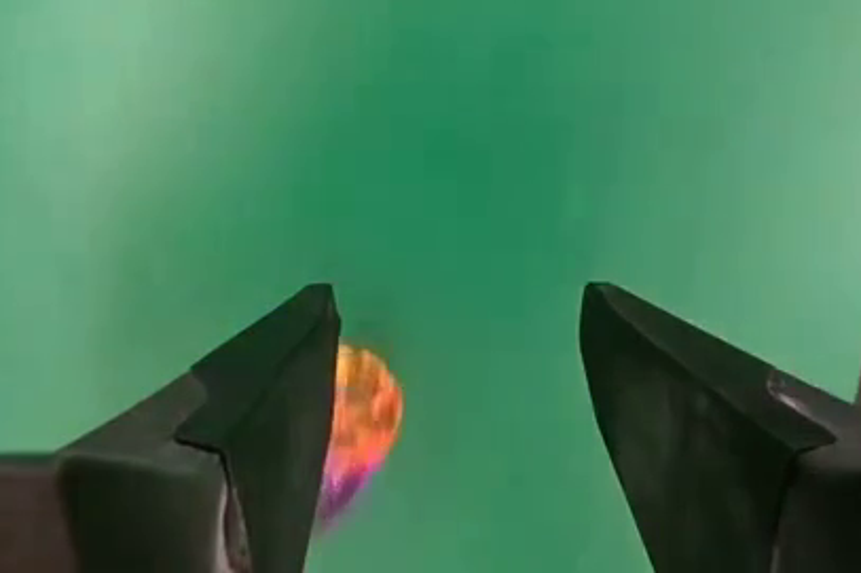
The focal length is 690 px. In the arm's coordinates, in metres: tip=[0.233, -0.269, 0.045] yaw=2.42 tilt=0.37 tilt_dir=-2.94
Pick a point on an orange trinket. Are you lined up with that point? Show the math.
Orange trinket: at (362, 415)
Where the gripper would land: (403, 277)
Gap right in the picture ≈ -0.010 m
Gap up in the picture ≈ -0.028 m
Picture right, in the arm's axes = (cos(yaw), sin(yaw)) = (cos(2.42), sin(2.42)) = (-0.751, 0.661)
Picture up, in the arm's axes = (-sin(yaw), cos(yaw)) = (-0.661, -0.751)
Move = gap right * picture right + gap up * picture up = -0.010 * (-0.751, 0.661) + (-0.028) * (-0.661, -0.751) = (0.026, 0.014) m
New position = tip + move = (0.233, -0.269) + (0.026, 0.014) = (0.259, -0.255) m
Length of the move = sqrt(0.026^2 + 0.014^2) = 0.030 m
Lined up (within 0.02 m)? 0.030 >= 0.02, so no
